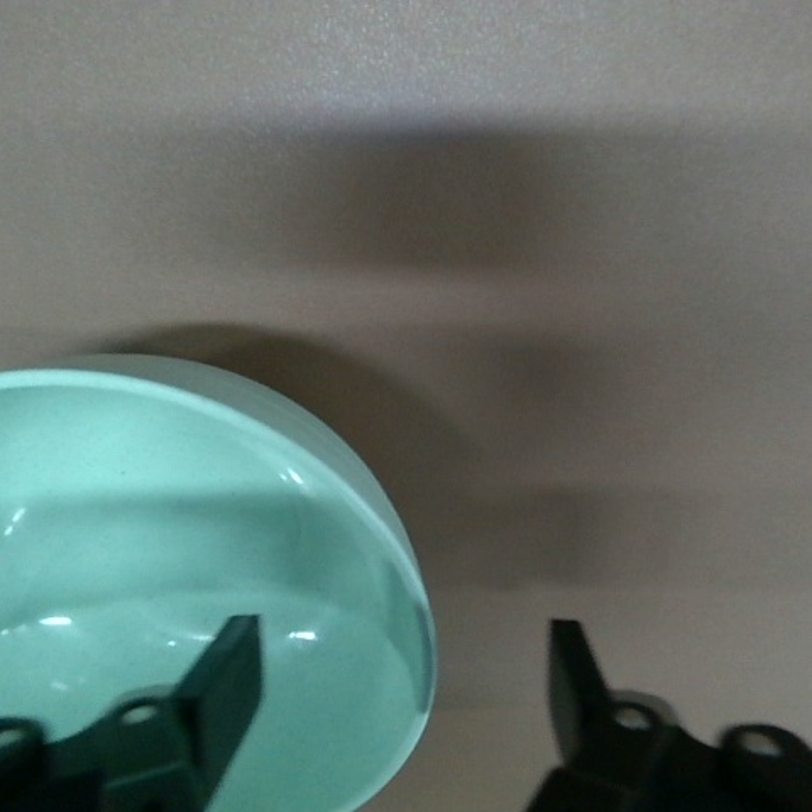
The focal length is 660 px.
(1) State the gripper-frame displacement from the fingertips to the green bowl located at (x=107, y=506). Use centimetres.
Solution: 7.8 cm to the left, then 3.4 cm up, then 0.9 cm forward
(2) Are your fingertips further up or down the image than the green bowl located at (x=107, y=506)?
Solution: down
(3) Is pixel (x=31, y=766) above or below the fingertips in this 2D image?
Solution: below
